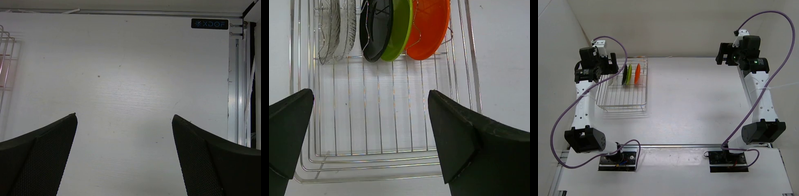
Input: How far apart are the jaw tips and the rack at column 370, row 164? Answer in centimeters.
Output: 32.3
